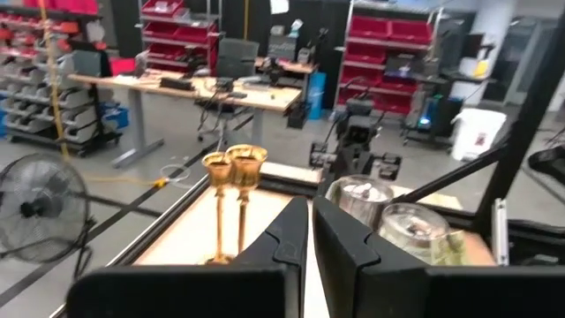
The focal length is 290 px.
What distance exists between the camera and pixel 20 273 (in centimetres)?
165.9

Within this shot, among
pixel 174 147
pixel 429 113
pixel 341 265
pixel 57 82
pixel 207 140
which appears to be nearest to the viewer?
pixel 341 265

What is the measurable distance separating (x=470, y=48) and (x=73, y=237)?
410.6 cm

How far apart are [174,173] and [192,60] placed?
44.71 inches

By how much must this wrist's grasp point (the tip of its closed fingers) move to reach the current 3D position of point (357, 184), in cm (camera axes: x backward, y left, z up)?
(-31.4, -9.7, -1.4)

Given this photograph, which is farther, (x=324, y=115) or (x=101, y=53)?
(x=324, y=115)

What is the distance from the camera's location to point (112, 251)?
182.2 centimetres

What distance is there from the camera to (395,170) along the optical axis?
1.917 feet

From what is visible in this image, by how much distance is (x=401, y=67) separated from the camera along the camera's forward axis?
13.449 feet

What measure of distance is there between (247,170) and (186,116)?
4.41m

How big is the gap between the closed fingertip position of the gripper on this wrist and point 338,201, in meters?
0.32

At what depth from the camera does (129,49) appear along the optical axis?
490.1cm

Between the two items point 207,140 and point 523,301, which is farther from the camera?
point 207,140

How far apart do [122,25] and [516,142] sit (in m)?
5.74

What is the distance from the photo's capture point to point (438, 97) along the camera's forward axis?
3858 millimetres

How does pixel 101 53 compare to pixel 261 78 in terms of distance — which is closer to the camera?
pixel 101 53

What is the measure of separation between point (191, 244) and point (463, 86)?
4178mm

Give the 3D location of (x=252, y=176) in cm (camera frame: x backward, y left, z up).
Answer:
(-22.3, 2.6, -1.1)

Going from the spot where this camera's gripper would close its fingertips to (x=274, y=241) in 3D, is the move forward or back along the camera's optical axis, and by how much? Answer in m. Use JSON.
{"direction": "back", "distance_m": 0.040}

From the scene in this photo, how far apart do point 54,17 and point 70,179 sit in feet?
6.33

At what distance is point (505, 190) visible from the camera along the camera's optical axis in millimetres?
675

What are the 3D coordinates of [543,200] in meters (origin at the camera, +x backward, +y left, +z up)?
(-2.891, -2.643, -0.399)

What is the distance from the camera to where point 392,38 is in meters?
4.18

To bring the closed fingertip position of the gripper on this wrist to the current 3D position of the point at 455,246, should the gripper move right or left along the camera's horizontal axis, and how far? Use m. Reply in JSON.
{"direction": "right", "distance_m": 0.174}

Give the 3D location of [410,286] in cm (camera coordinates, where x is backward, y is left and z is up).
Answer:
(-3.9, -1.7, -1.7)

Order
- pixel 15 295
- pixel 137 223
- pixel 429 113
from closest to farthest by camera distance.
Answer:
pixel 15 295
pixel 137 223
pixel 429 113

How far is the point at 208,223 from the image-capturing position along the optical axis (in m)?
0.66
